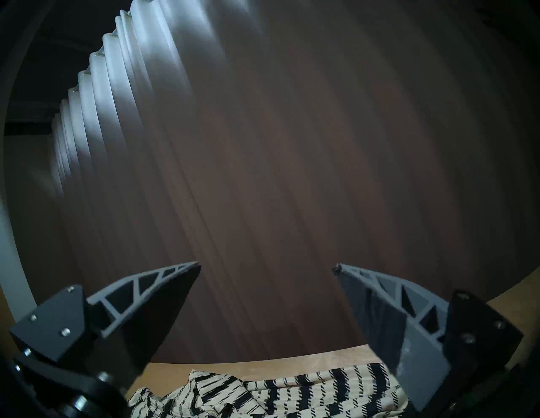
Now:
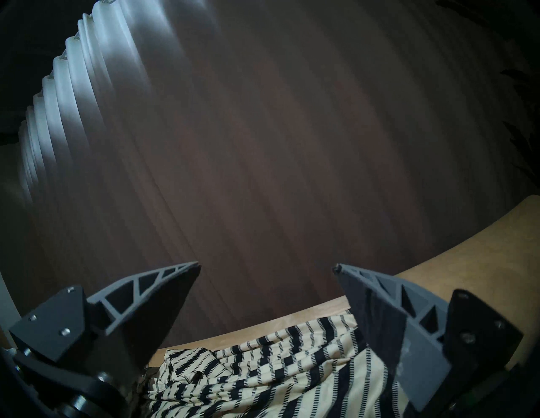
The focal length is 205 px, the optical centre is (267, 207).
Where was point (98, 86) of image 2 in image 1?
[136, 86]
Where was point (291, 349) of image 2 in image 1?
[336, 395]
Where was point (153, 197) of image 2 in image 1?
[186, 200]
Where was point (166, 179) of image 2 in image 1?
[200, 184]
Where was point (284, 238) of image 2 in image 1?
[318, 255]
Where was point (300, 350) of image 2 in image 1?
[346, 397]
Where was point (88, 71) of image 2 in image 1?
[127, 70]
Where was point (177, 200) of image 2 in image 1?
[209, 206]
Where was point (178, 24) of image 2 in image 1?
[220, 27]
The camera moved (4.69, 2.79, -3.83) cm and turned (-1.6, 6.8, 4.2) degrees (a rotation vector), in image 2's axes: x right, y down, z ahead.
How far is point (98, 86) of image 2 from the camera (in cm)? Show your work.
Same point in image 1: (136, 86)
Lens distortion: too large to triangulate
Estimated depth ≈ 103.1 cm
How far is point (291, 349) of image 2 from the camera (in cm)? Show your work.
Same point in image 1: (336, 395)
Lens distortion: too large to triangulate
Estimated depth ≈ 29.3 cm
